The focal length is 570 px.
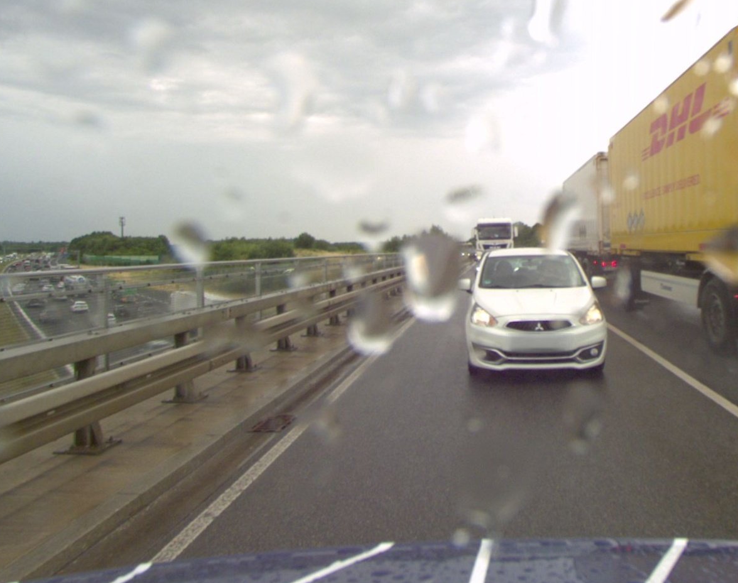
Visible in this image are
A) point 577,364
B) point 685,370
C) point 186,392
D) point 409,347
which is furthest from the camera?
point 409,347

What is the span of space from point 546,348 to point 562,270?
1.83 m

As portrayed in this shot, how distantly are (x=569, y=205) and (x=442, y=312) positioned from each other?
8.63 m

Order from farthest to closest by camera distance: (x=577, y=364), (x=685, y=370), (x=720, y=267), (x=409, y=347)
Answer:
(x=409, y=347) > (x=720, y=267) > (x=685, y=370) > (x=577, y=364)

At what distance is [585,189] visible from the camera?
15.9m

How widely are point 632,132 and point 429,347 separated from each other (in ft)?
18.9

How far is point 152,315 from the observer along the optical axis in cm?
6623

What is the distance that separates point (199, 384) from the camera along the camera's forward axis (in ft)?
18.6

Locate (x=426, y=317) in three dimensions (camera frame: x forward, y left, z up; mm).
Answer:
(13705, -1473, -624)

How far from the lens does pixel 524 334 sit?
5866 mm

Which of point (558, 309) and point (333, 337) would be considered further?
point (333, 337)

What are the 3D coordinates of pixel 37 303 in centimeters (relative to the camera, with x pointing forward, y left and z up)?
(573, 278, -9)

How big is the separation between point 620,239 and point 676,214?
439cm

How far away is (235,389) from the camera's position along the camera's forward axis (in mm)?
7040

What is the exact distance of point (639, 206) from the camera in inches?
393

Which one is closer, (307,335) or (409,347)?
(307,335)

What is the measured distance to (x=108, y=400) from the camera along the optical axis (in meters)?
4.47

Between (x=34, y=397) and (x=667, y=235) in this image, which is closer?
(x=34, y=397)

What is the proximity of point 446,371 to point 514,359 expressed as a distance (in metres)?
2.14

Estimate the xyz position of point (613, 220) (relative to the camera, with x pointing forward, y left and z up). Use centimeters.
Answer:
(1231, -565, 161)

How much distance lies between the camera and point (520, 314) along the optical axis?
6.24 meters

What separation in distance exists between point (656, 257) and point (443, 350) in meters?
4.09

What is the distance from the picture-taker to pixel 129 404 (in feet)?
15.7
